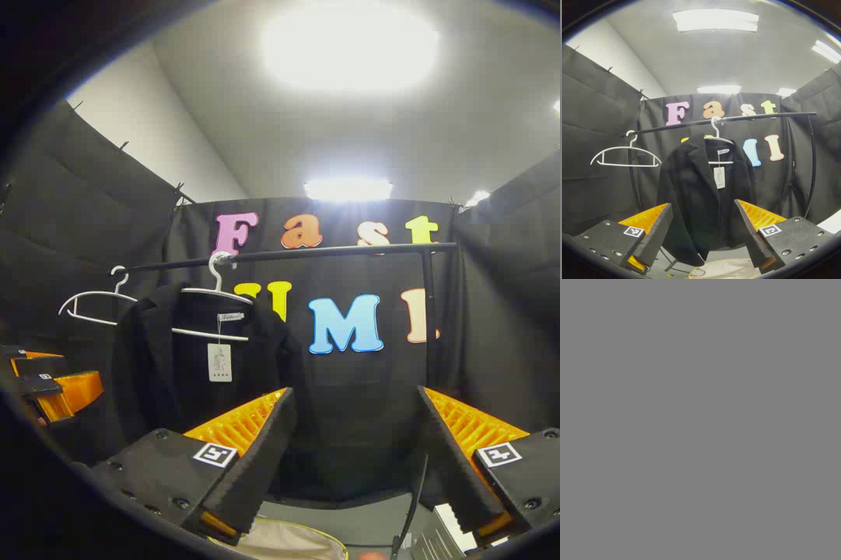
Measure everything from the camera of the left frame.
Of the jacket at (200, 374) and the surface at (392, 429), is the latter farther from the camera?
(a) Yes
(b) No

(a)

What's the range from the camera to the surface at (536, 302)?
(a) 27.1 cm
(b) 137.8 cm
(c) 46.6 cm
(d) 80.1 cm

(c)

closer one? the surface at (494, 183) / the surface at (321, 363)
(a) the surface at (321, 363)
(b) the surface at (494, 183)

(a)

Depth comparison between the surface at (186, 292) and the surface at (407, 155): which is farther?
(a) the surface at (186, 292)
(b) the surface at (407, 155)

(b)

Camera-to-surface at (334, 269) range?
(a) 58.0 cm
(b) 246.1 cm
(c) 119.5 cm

(c)

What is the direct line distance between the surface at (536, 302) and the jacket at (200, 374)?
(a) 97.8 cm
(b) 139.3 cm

(a)

